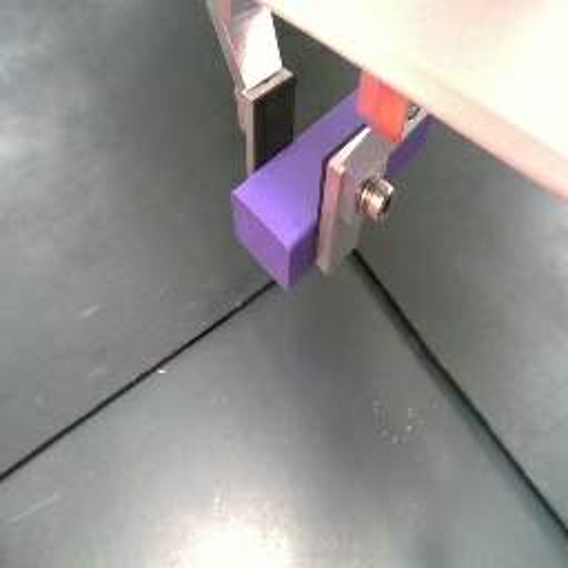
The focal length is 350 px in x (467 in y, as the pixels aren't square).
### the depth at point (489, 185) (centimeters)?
24.0 cm, roughly.

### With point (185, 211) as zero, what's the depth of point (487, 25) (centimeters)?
Just about -19.9 cm.

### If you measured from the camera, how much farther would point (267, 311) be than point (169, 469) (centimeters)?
Around 5.0 cm deeper.

